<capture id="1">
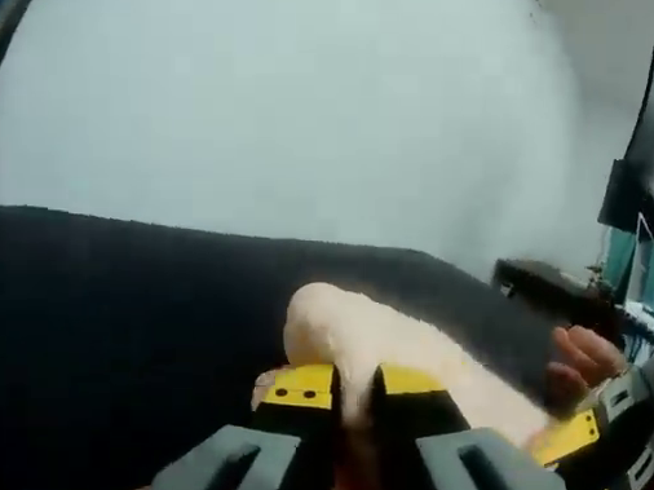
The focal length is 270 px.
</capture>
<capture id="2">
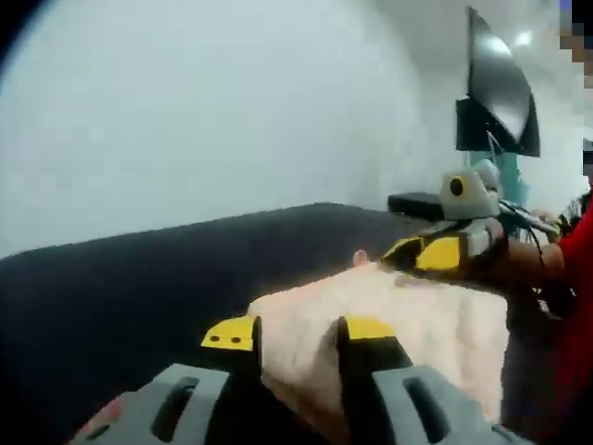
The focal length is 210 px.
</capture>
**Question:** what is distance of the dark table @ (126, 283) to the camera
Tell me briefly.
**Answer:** Maybe 20 centimetres.

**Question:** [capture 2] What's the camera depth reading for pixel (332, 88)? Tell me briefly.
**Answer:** 73 centimetres or so.

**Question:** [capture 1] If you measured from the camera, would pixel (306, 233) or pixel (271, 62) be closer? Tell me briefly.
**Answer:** It's pixel (271, 62).

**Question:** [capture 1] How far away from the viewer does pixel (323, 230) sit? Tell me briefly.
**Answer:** Looks like 65 centimetres.

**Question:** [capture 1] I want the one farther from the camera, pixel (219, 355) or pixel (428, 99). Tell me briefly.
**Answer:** The more distant is pixel (428, 99).

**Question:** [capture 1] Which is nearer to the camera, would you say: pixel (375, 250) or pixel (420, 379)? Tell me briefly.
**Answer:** pixel (420, 379)

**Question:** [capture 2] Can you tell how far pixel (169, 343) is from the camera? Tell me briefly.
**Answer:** Close to 13 centimetres.

